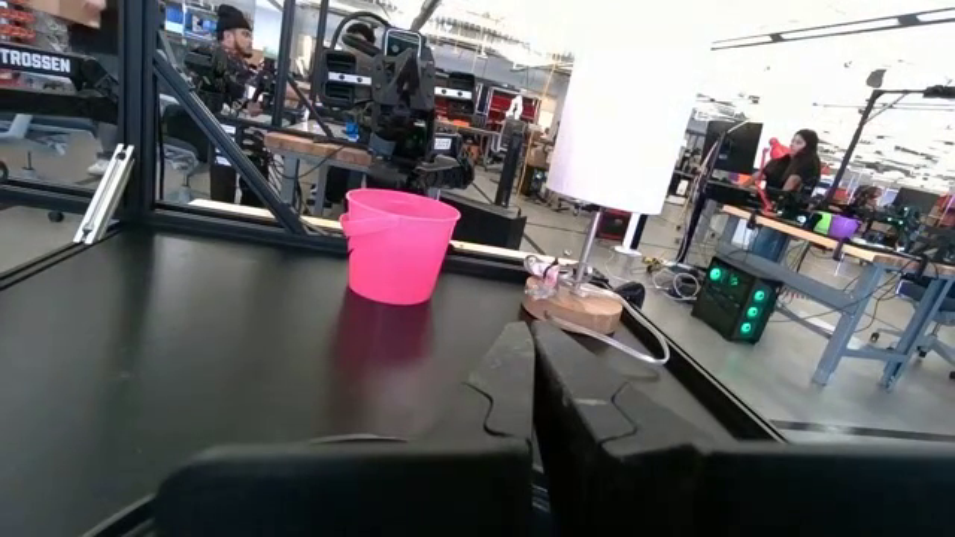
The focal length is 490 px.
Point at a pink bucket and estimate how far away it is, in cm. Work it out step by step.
Location: (396, 223)
Edge pixels: (345, 234), (442, 260)
Apparent span = √((442 - 345)² + (260 - 234)²) = 100 px
Real span ≈ 12.0 cm
Distance from the camera = focal length × real span / apparent span = 490 × 12.0 / 100 = 58.8 cm
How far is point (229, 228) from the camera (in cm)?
69.6
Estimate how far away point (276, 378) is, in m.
0.40
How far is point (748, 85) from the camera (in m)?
4.62
